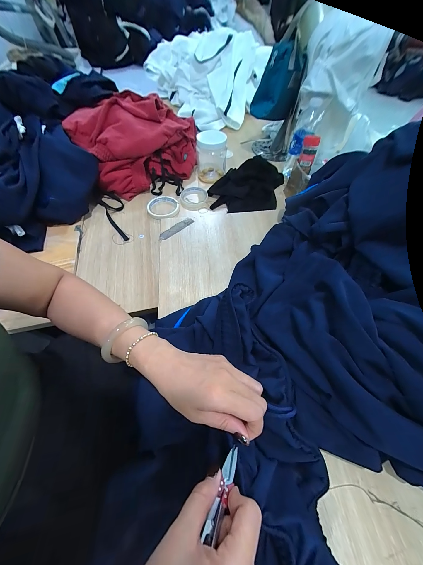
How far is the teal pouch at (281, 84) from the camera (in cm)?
62.8
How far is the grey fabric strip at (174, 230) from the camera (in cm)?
51.7
